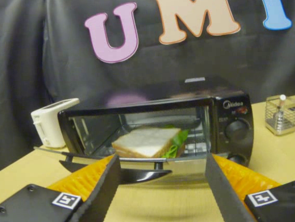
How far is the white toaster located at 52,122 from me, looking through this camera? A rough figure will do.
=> Estimated at 21 inches.
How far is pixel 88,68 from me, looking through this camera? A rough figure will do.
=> Estimated at 32 inches.
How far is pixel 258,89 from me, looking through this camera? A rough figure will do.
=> Estimated at 25 inches.
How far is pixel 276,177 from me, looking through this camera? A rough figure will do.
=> Estimated at 9 inches.
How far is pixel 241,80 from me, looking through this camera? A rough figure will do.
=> Estimated at 25 inches.
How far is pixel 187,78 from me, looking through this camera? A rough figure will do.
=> Estimated at 27 inches.
